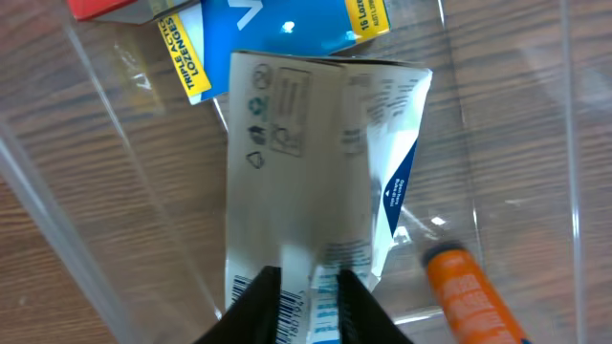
> Now find how far the white packet at <316, 163> is from the spot at pixel <52, 96>.
0.159m.
> Check if the spot at pixel <324, 290> is closer to camera than the spot at pixel <478, 64>.
Yes.
> Determine whether the white packet at <316, 163> is positioned at a distance of less than 0.1m from the camera.
Yes.
> Tell me how far into the scene the spot at pixel <309, 251> sits, measured from the camera.
0.089m.
> Would you say the spot at pixel <426, 27> or the spot at pixel <52, 96> is farther from the camera?
The spot at pixel <52, 96>.
